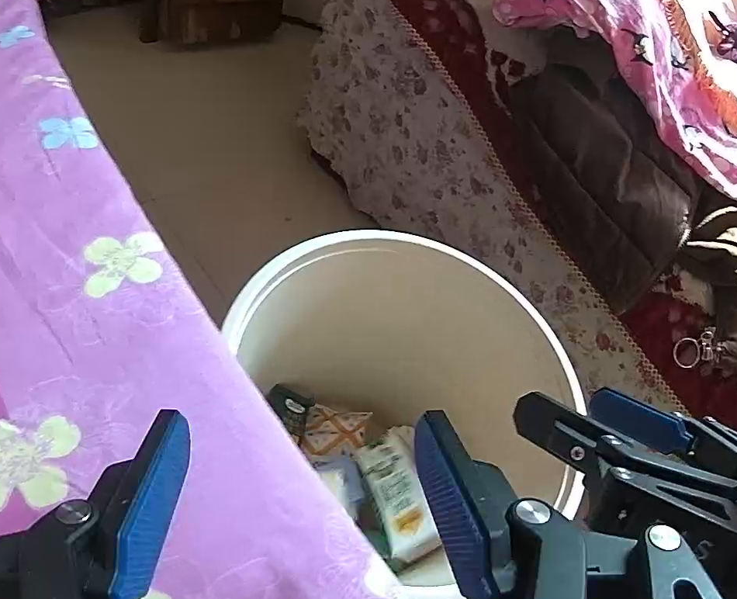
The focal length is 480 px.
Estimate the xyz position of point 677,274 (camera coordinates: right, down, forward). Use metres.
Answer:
(0.362, -0.028, 0.469)

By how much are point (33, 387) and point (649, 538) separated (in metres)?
0.180

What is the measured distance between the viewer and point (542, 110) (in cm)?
48.5

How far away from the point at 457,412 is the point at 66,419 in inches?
14.59

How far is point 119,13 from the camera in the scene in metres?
1.175

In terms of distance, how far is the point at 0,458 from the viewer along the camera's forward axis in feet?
0.372

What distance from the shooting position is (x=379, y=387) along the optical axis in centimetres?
48.0

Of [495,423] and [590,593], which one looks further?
[495,423]

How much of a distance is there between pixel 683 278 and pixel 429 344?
0.322m

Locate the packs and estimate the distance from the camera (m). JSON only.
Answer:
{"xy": [393, 488], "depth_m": 0.401}

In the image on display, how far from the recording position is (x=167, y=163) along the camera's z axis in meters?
0.844

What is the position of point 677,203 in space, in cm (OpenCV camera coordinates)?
(36.1, -10.7, 45.8)

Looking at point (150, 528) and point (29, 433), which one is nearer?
point (150, 528)

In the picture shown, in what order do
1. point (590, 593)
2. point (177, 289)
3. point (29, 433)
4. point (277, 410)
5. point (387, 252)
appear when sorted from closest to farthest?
point (590, 593), point (29, 433), point (177, 289), point (387, 252), point (277, 410)

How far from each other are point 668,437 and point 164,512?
0.215 metres

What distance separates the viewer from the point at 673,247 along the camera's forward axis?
457 mm

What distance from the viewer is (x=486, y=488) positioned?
8.8 cm

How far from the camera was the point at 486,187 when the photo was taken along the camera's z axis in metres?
0.625
